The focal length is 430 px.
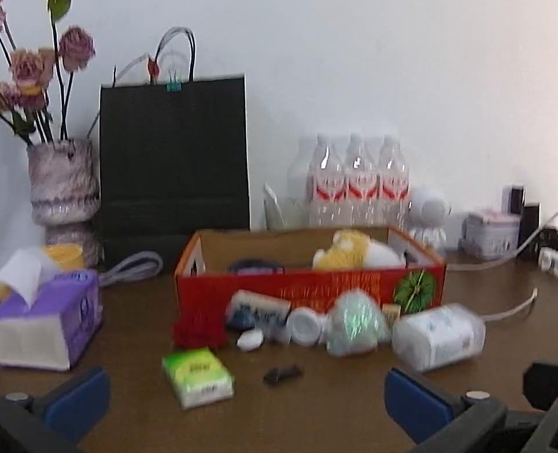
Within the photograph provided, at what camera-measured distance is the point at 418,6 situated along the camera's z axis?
77.5 centimetres

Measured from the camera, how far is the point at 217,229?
725mm

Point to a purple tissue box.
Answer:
(45,320)

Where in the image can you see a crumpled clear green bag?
[358, 325]

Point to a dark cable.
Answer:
[252, 266]

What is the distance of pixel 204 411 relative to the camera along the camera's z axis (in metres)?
0.352

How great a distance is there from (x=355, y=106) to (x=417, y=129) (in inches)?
5.34

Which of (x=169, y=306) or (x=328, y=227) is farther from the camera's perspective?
(x=328, y=227)

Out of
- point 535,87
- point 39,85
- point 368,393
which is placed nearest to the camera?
point 368,393

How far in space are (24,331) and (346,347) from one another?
33.9cm

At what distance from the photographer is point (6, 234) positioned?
0.814m

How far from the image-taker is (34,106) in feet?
1.963

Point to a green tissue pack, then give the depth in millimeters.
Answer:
(198, 376), 370 millimeters

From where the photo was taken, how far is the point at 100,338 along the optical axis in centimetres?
48.0

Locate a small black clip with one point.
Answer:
(283, 372)

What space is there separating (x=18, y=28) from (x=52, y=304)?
0.671m

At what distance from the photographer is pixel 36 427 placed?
0.073 metres

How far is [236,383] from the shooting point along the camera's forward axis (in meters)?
0.397

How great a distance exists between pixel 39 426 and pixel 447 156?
88.9 centimetres

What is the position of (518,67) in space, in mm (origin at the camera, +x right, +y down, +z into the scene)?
(535, -363, 813)

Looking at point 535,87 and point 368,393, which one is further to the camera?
point 535,87

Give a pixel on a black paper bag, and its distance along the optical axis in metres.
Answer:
[174, 160], 0.703 metres

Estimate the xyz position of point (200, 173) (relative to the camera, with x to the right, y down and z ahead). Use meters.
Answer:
(-0.129, -0.089, 0.708)
